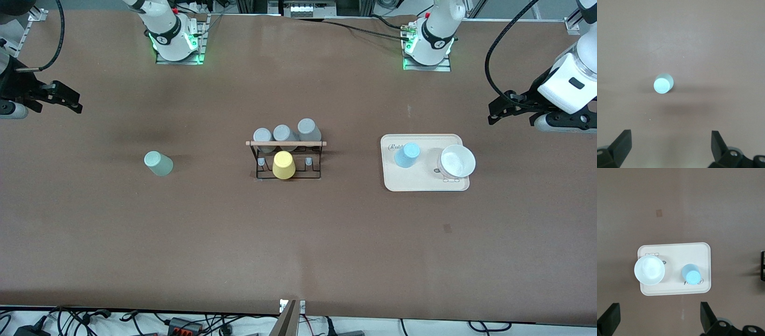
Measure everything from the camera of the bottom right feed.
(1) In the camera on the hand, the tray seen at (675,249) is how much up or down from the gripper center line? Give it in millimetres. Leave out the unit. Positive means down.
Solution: -41
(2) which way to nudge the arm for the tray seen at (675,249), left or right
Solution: right
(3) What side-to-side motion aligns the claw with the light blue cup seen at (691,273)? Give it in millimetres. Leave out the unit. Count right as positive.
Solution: 88
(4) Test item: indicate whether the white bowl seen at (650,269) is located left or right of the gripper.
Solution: left
